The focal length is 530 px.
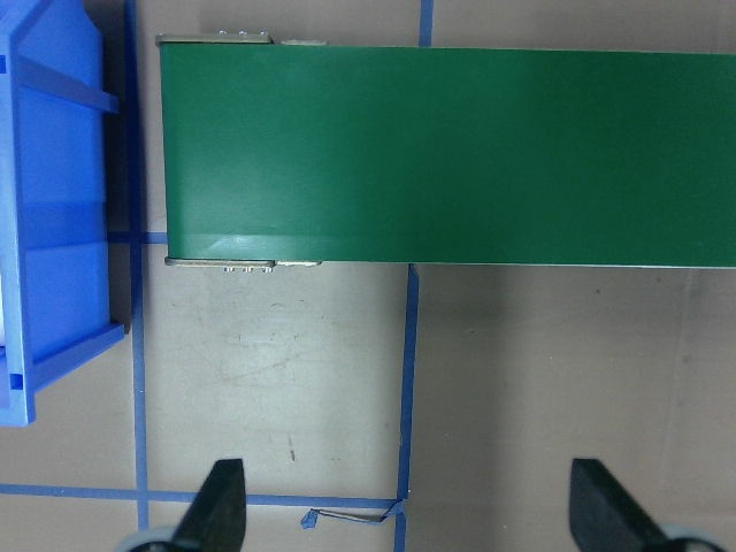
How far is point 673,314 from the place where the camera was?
466mm

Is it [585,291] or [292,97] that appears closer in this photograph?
[292,97]

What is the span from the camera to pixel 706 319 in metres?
0.47

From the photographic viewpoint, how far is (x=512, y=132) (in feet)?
1.24

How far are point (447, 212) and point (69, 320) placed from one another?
28.9 cm

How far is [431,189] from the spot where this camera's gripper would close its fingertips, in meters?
0.26

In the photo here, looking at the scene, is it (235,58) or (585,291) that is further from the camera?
(585,291)

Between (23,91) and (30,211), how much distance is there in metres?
0.07

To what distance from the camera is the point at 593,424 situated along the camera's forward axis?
0.48 m

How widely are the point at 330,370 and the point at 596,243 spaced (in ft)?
0.80

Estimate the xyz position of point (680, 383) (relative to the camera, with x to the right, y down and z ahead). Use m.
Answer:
(0.276, 0.094, 0.476)

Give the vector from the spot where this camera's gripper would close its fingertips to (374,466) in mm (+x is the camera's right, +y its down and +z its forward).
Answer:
(-9, 114, 326)

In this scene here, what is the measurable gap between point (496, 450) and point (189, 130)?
372 mm

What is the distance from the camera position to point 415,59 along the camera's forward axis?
0.37 meters

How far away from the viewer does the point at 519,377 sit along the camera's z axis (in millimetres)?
474

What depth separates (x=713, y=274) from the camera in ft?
1.51

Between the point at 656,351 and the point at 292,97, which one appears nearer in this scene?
the point at 292,97

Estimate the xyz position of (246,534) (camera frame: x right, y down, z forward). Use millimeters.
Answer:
(-116, 239, 496)

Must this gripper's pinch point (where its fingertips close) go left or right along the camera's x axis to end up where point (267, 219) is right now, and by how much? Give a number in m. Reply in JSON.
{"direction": "left", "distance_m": 0.087}

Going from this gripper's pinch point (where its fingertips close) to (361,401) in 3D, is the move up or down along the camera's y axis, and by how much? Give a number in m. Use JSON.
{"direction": "down", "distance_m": 0.053}

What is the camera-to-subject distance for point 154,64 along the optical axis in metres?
0.43

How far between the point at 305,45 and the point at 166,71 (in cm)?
9.8

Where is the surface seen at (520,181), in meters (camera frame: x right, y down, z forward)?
(0.107, -0.070, 0.382)

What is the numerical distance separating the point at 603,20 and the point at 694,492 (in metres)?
0.43

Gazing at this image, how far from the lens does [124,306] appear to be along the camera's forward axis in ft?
1.52
